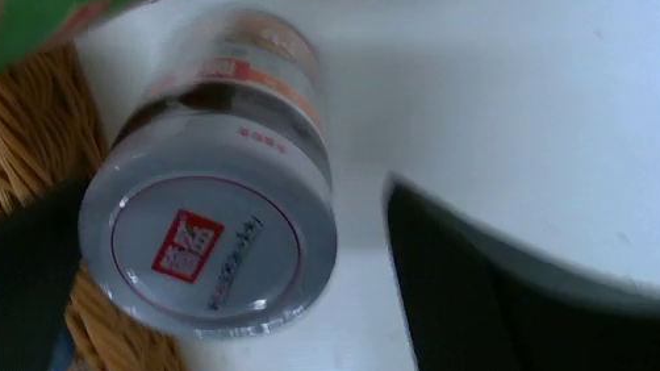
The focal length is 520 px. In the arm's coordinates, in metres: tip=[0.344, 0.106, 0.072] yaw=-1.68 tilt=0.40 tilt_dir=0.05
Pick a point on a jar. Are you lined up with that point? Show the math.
Jar: pixel (208, 224)
Where the gripper would land: (234, 180)
Gap right in the image ~ -0.002 m
Gap up in the image ~ 0.012 m, after correcting for the viewing angle (in raw pixels, the point is below the landing spot)
Image right, in the arm's axes = (cos(yaw), sin(yaw)) = (cos(-1.68), sin(-1.68)) = (-0.109, -0.994)
Image up, in the arm's axes = (-sin(yaw), cos(yaw)) = (0.994, -0.109)
Move = gap right * image right + gap up * image up = -0.002 * (-0.109, -0.994) + 0.012 * (0.994, -0.109) = (0.012, 0.001) m
Goal = tip + move = (0.344, 0.106) + (0.012, 0.001) = (0.356, 0.107) m
Distance to move = sqrt(0.012**2 + 0.001**2) = 0.012 m
Lined up (within 0.02 m)? 0.012 < 0.02, so yes
